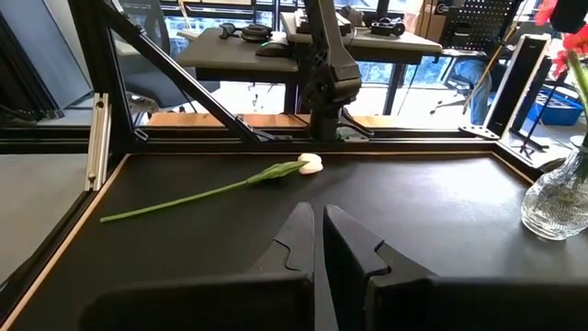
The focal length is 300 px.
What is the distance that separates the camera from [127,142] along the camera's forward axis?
506 mm

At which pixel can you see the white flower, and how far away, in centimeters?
[310,165], 48.9 centimeters

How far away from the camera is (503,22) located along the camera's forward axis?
6.643 ft

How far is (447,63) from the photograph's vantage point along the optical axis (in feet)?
8.424

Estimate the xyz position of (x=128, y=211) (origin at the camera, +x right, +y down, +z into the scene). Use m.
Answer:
(-0.228, 0.061, 0.393)

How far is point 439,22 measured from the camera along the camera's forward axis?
2.018m

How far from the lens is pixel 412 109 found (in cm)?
286.0

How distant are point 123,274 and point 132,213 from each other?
0.096 metres

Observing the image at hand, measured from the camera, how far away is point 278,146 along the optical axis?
0.548 meters

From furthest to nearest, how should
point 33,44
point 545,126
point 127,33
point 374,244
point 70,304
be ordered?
point 545,126
point 33,44
point 127,33
point 70,304
point 374,244

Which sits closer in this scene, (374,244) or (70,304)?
(374,244)

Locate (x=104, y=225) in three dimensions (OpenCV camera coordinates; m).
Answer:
(-0.245, 0.074, 0.369)

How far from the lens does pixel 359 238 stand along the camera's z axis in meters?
0.078

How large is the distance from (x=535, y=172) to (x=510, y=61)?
6.589 ft

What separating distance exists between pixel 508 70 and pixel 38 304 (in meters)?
2.601

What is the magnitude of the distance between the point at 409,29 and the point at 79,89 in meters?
2.704

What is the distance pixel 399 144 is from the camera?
59.0 centimetres

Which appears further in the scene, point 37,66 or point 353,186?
point 37,66
